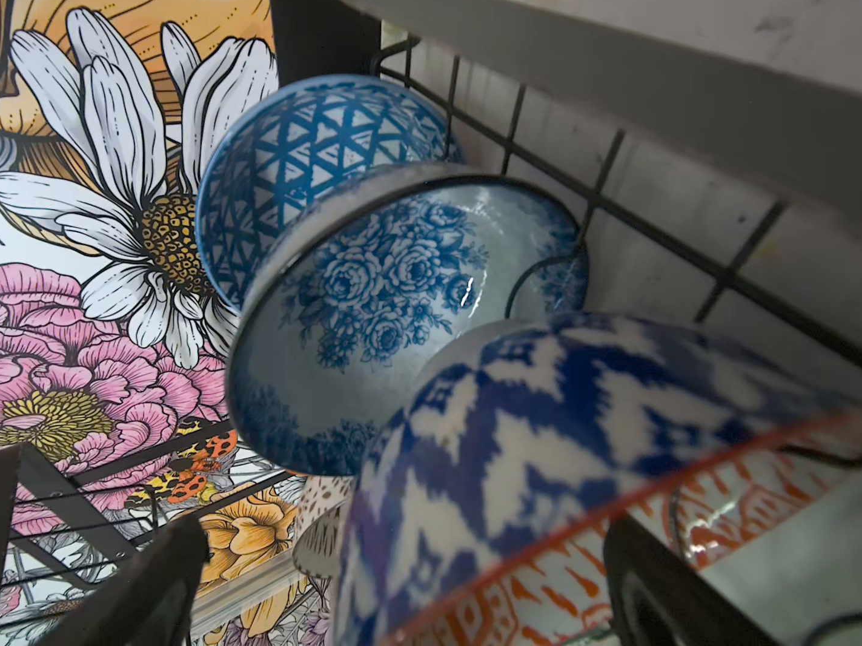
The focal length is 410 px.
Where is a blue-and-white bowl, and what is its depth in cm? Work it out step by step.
Pixel: (335, 127)
Edges: (197, 245), (405, 89)
Size in pixels = sqrt((405 - 197)^2 + (245 - 89)^2) = 260 px
Actual size: about 10.3 cm
Depth = focal length * actual size / size in pixels = 410 * 10.3 / 260 = 16.2 cm
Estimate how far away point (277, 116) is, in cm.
16.2
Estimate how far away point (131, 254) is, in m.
0.345
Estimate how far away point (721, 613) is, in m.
0.064
